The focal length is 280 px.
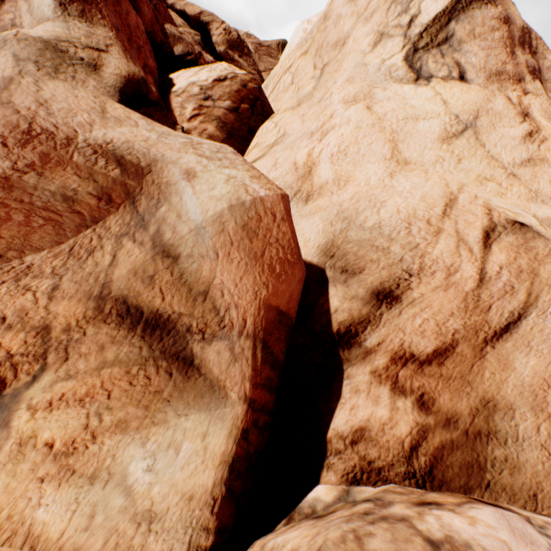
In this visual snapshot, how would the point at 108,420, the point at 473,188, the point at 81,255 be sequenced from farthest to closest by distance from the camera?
the point at 473,188
the point at 81,255
the point at 108,420

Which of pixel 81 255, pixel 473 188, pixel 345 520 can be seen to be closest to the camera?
pixel 345 520

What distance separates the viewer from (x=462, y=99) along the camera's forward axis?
6.02m

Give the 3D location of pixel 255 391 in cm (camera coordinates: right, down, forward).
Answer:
(-25, 144, 343)

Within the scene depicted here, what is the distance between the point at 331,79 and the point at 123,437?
8.54 metres

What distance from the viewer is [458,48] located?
21.8ft

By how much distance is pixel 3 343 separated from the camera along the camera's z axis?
10.9ft

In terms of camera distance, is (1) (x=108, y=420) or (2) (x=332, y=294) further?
(2) (x=332, y=294)

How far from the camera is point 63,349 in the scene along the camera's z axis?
3.38m

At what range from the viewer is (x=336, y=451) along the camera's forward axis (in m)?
4.00

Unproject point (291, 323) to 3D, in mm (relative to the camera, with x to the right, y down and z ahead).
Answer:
(218, 655, 3779)

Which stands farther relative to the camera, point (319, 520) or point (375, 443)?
point (375, 443)

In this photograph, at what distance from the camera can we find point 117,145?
384 cm

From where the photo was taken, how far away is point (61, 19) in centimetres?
529

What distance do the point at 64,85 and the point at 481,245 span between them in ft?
21.8

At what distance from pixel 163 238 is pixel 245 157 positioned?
463 cm

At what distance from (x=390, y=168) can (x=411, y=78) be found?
2.90m

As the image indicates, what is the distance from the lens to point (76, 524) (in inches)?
109

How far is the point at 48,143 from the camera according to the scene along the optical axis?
374 centimetres

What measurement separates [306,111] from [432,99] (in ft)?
9.20

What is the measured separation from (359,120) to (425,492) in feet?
21.3

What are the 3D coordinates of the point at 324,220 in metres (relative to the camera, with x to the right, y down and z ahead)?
(0.88, -0.99, 4.99)

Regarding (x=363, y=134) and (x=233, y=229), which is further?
(x=363, y=134)
